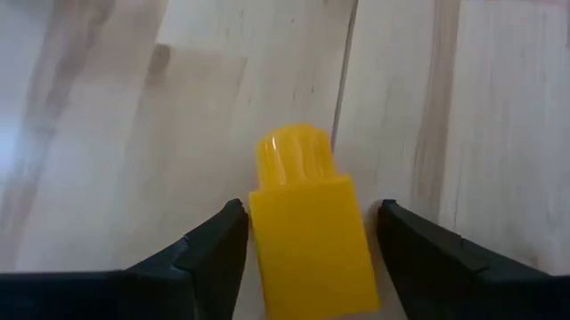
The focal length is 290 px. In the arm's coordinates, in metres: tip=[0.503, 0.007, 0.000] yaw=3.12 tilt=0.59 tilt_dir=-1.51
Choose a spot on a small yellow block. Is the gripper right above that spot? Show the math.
Small yellow block: pixel (306, 233)
Where the gripper would land: (314, 212)
Error right in the image: about -0.003 m
Error up in the image: about -0.007 m
Image right, in the arm's axes = (cos(yaw), sin(yaw)) = (cos(3.12), sin(3.12)) = (-1.000, 0.022)
Image up, in the arm's axes = (-sin(yaw), cos(yaw)) = (-0.022, -1.000)
Move = error right * image right + error up * image up = -0.003 * (-1.000, 0.022) + (-0.007) * (-0.022, -1.000) = (0.003, 0.007) m
Goal = tip + move = (0.503, 0.007) + (0.003, 0.007) = (0.506, 0.014) m
Length of the move = sqrt(0.003^2 + 0.007^2) = 0.008 m
Lined up (within 0.02 m)? 0.008 < 0.02, so yes
